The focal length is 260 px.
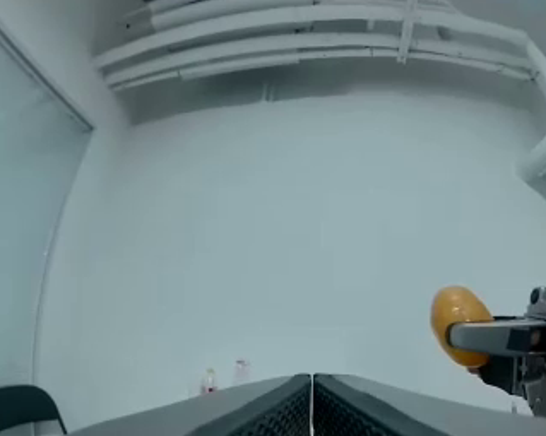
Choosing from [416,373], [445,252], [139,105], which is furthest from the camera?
[139,105]

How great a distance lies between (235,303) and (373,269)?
713 millimetres

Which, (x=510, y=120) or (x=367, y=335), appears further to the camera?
(x=510, y=120)

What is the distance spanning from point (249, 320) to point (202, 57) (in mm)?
1665

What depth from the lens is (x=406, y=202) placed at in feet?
4.200

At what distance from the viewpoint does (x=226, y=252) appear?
1.382 m

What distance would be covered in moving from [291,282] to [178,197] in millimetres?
905

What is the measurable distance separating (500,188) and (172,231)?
1.983 meters

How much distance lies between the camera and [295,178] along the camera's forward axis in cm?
148.6

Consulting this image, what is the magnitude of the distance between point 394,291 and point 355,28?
1606mm

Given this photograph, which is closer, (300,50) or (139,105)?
(300,50)

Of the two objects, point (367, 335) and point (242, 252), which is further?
point (242, 252)

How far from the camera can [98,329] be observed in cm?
136.4

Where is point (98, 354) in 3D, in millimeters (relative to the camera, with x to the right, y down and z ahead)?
(-1075, 781, 1295)

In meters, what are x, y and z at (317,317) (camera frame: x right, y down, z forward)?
(0.203, 0.466, 1.135)

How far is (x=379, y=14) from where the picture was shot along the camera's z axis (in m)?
1.218

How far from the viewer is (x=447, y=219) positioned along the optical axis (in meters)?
1.190

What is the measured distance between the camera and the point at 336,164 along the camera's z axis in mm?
1469

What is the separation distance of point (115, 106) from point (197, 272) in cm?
153.4

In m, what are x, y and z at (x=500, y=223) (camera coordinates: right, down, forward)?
(1.250, -0.005, 1.108)

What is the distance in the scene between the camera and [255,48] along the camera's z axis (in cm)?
154.0

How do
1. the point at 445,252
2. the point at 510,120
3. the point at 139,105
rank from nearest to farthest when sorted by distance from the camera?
the point at 445,252
the point at 510,120
the point at 139,105

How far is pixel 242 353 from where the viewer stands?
1.140 metres
